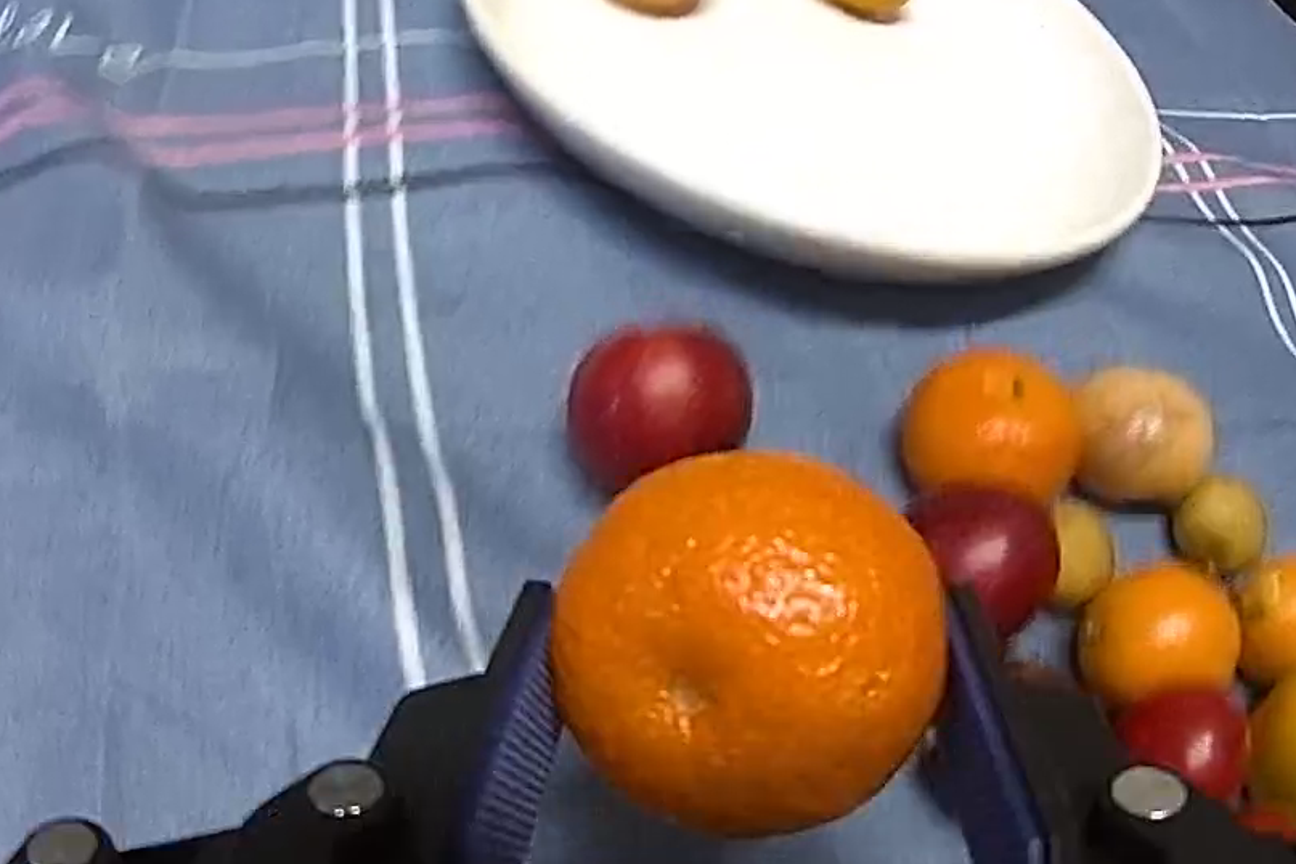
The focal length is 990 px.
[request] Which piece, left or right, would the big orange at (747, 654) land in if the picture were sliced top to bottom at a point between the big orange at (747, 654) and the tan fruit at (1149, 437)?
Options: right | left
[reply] left
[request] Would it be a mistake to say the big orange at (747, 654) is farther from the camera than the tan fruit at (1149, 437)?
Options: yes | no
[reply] yes
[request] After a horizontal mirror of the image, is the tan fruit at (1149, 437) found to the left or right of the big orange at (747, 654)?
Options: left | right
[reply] left
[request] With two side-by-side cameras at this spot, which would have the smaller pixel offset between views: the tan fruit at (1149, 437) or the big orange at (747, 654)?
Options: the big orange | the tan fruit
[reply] the tan fruit
